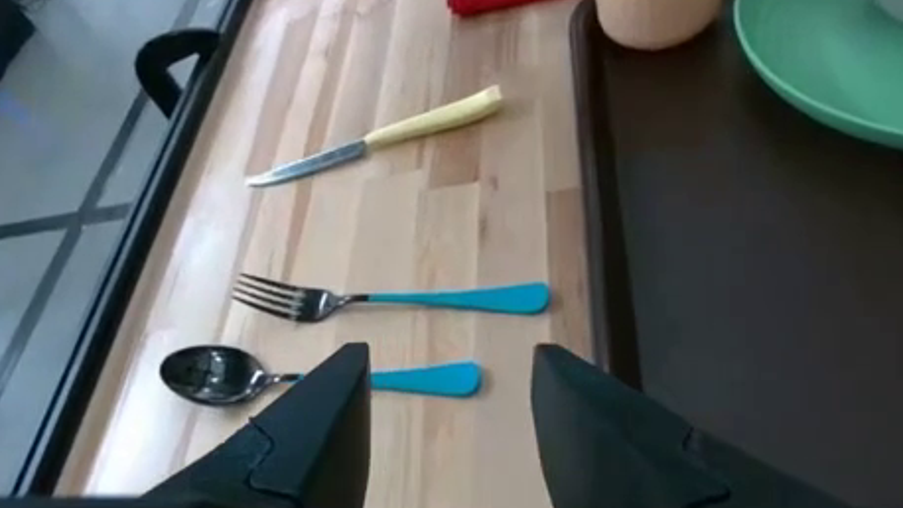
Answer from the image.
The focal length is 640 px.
Q1. Distance, please: fingertips to the fork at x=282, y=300. In m, please.
A1. 0.331

Q2. State the distance between the gripper fingertips and the tray at x=813, y=268. In m, please.
A2. 0.288

Q3. Could you estimate how far the spoon is from the fingertips of the gripper (m)?
A3. 0.313

